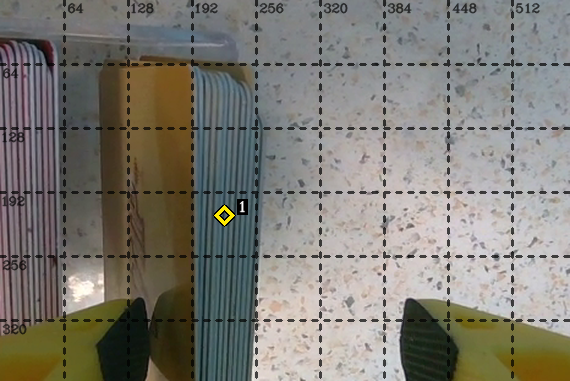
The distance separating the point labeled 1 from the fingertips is 1.2 in.
